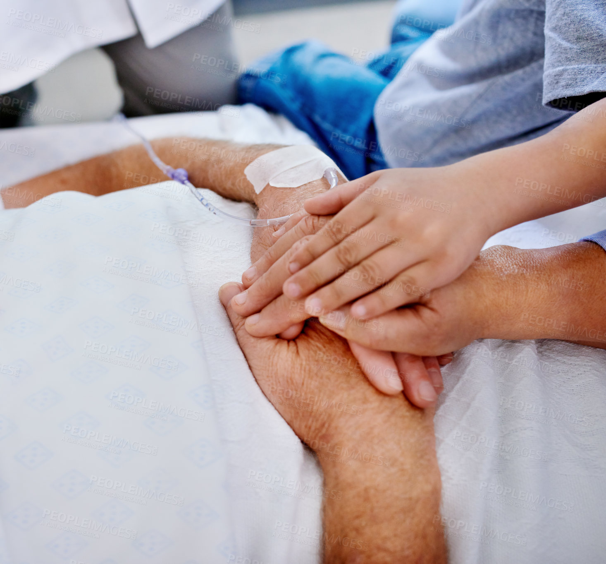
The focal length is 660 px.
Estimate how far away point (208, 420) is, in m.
0.442
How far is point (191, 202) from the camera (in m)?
0.604
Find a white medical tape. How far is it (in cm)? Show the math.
Pixel: (288, 166)
Opposite edges: (245, 174), (331, 159)
Span in the image = √((331 − 245)² + (174 − 159)²) = 87 px
Physical span ≈ 8.0 cm
Distance from the camera = focal length × physical span ÷ span in the image = 660 × 8.0 ÷ 87 = 60.7 cm
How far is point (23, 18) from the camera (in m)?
0.746
